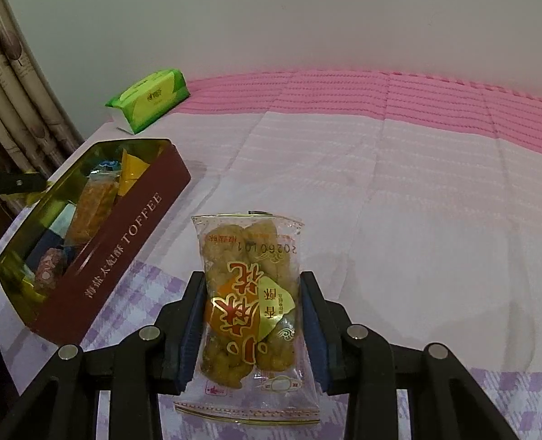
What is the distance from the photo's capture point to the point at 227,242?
129 millimetres

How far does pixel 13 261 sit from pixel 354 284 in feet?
1.29

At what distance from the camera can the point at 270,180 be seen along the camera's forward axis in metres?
0.27

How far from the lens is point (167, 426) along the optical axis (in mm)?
139

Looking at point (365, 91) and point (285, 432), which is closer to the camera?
point (285, 432)

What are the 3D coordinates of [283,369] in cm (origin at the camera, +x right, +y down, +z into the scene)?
(0.6, 5.9, 9.9)

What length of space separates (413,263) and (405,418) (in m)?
0.11

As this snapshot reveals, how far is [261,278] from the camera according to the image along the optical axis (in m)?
0.12

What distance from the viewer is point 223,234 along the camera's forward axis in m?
0.13

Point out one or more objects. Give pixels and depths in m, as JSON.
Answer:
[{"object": "upright fried-dough packet", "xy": [248, 295], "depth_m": 0.109}]

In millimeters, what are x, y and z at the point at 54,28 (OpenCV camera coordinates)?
(-642, -575, 495)

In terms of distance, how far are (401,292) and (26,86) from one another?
1.23 m

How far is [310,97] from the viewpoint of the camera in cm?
37.1

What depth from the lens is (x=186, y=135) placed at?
0.38 m

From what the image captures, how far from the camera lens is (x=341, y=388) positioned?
0.219 ft

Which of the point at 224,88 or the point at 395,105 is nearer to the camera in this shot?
the point at 395,105

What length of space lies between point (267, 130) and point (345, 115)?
0.325 feet
